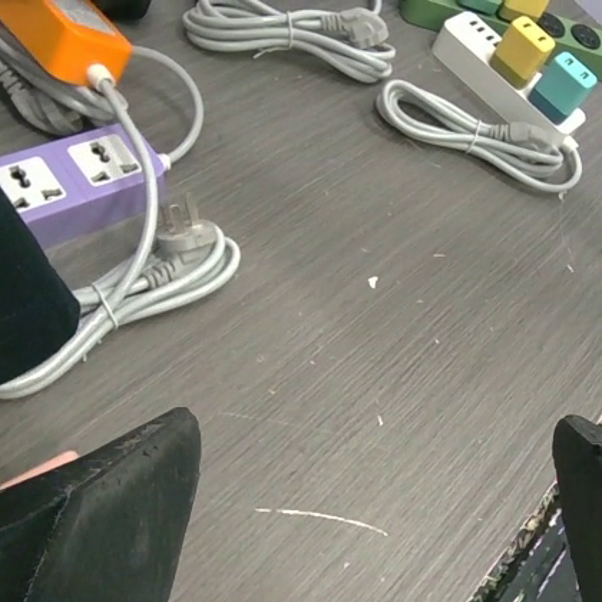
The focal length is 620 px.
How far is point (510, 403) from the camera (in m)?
0.44
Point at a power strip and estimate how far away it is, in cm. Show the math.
Location: (70, 179)
Edge pixels: (54, 140), (87, 234)
Apparent span = √((87 - 54)² + (234 - 140)²) = 100 px
True span ≈ 5.9 cm
Distance = focal length · true span / apparent span = 620 · 5.9 / 100 = 36.6 cm
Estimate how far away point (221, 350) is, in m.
0.39
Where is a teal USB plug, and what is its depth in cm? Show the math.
Location: (565, 86)
Edge pixels: (543, 71), (579, 103)
Apparent span = √((579 - 543)² + (103 - 71)²) = 48 px
True span ≈ 4.2 cm
Distance = focal length · true span / apparent span = 620 · 4.2 / 48 = 54.2 cm
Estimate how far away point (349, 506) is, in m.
0.37
